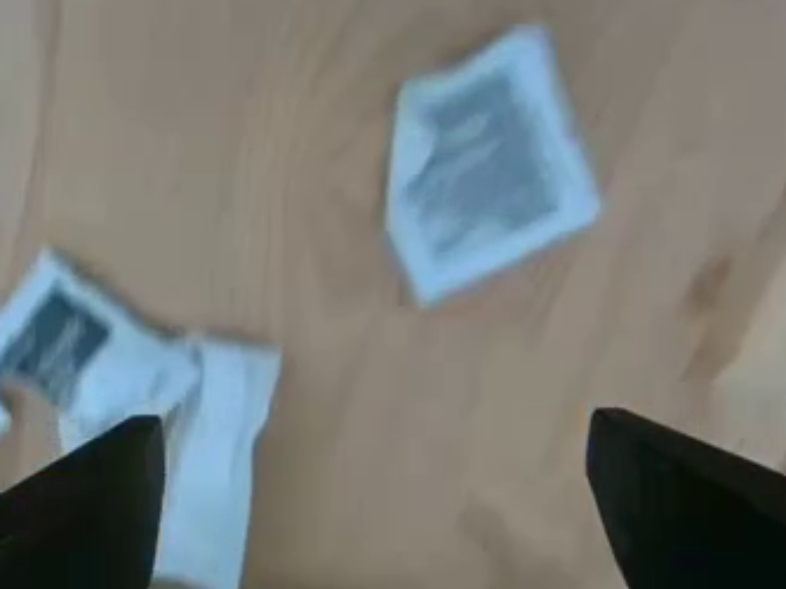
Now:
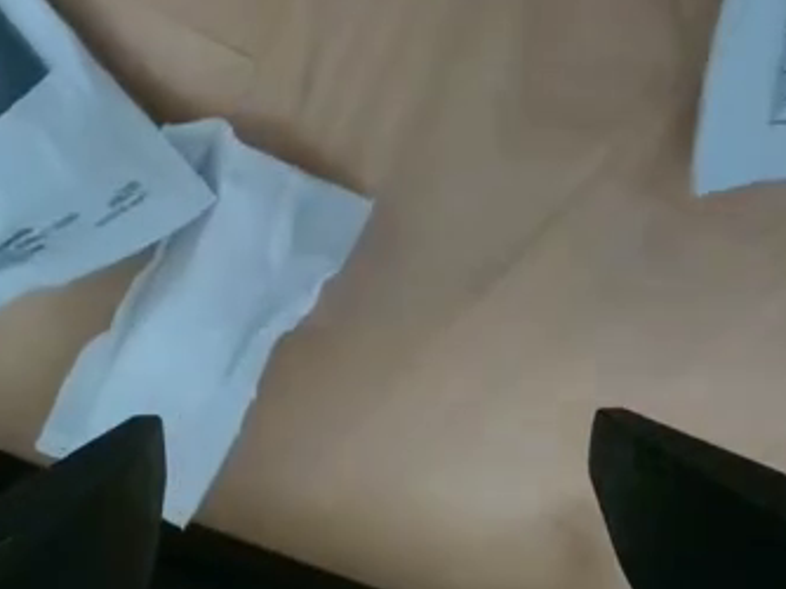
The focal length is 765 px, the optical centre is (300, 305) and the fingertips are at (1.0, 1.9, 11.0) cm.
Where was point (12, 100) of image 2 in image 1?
[96, 347]
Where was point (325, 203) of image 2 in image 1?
[258, 361]
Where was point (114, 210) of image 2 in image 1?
[154, 389]
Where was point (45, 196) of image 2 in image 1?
[120, 392]
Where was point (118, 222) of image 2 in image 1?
[158, 395]
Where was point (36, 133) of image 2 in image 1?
[111, 359]
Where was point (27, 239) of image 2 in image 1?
[113, 416]
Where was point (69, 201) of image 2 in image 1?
[132, 392]
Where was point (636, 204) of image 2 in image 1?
[400, 319]
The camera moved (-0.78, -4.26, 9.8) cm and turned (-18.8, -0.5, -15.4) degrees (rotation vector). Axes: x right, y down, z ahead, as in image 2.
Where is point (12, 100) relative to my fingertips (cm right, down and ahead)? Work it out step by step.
In image 1: (96, 347)
Lens distortion: small
With the camera's turn undone = (96, 347) rotated by (18.8, 0.5, 15.4) degrees = (124, 35)
Disparity in x = 124 - 12 = 112 px
Pixels from centre = 124 - 300 = -176 px
Depth = (focal length * move right - pixels from centre * move ahead) / disparity = (765 * (-0.78) - (-176) * 9.8) / 112 = (-596.7 - (-1724.8)) / 112 = 1128.1 / 112 = 10.1 cm
Right of the camera = (x - centre x) * depth / focal length = (12 - 300) * 10.1 / 765 = -3.8 cm
Down from the camera = (y - centre y) * depth / focal length = (100 - 305) * 10.1 / 765 = -2.7 cm
From the fingertips = (right, down, depth) - fingertips = (-3.8, -2.7, 10.1) - (1.0, 1.9, 11.0) = (-4.8, -4.6, -0.9) cm
Between the fingers? no
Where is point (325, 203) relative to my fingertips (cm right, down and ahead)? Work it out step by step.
In image 1: (258, 361)
Lens distortion: small
With the camera's turn undone = (258, 361) rotated by (18.8, 0.5, 15.4) degrees = (284, 96)
Disparity in y = 96 - 203 = -107 px
Pixels from centre = 96 - 305 = -209 px
Depth = (focal length * move down - pixels from centre * move ahead) / disparity = (765 * (-4.26) - (-209) * 9.8) / (-107) = (-3258.9 - (-2048.2)) / (-107) = -1210.7 / (-107) = 11.3 cm
Right of the camera = (x - centre x) * depth / focal length = (325 - 300) * 11.3 / 765 = 0.4 cm
Down from the camera = (y - centre y) * depth / focal length = (203 - 305) * 11.3 / 765 = -1.5 cm
From the fingertips = (right, down, depth) - fingertips = (0.4, -1.5, 11.3) - (1.0, 1.9, 11.0) = (-0.6, -3.4, 0.3) cm
Between the fingers? no
